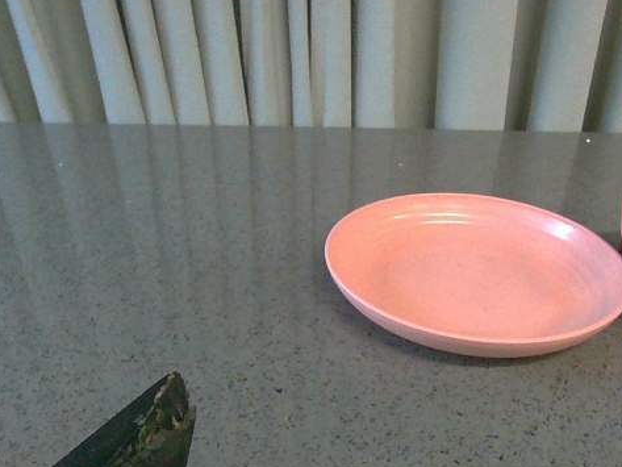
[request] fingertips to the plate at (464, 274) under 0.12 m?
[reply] no
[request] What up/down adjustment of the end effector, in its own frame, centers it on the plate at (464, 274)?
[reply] down by 0.114 m
